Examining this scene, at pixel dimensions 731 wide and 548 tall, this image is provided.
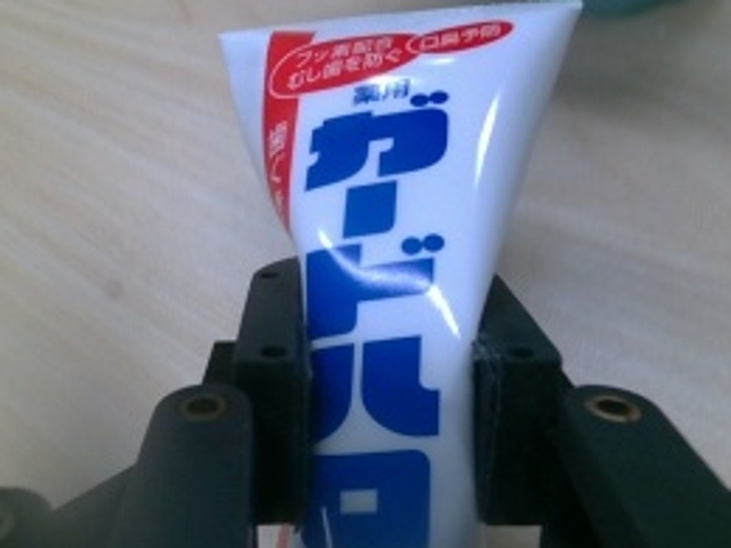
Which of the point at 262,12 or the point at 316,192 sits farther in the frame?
the point at 262,12

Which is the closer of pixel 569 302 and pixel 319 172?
pixel 319 172

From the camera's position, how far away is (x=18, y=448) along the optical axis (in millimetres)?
158

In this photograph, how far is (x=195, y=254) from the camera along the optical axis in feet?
0.550

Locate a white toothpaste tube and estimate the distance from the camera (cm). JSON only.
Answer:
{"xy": [397, 203], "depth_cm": 8.0}

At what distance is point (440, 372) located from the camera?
79 millimetres

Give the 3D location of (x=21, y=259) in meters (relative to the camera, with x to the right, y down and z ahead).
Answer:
(-0.105, -0.004, 0.178)

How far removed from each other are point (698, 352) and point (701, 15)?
89mm

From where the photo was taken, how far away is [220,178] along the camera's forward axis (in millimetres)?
174

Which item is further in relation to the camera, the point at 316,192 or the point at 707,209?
the point at 707,209

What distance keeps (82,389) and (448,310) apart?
12.2 cm

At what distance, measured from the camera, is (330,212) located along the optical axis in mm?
82

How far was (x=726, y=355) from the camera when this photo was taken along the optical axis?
13.6 cm

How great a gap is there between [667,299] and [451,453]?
0.285 ft

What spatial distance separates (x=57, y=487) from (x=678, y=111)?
0.184 m

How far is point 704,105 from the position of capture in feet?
0.511

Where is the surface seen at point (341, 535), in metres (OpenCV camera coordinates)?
(-0.003, 0.033, 0.076)

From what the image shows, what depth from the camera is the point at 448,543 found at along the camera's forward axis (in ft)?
0.250
